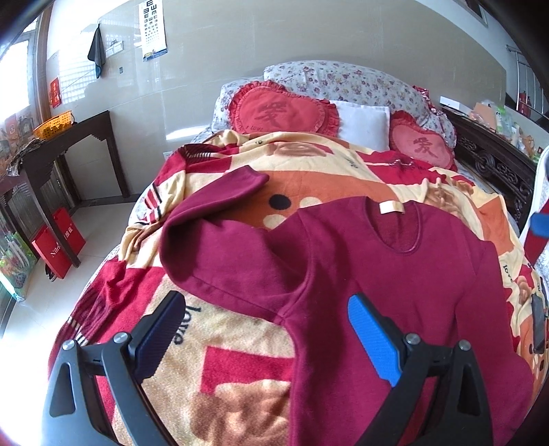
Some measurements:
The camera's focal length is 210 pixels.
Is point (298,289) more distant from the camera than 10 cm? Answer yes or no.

yes

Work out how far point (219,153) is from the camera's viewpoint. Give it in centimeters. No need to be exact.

47 cm

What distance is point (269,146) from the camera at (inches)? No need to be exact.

18 in

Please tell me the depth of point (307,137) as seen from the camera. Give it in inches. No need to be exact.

20 in

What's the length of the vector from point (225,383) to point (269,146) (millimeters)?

460 mm

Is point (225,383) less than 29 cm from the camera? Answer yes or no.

yes

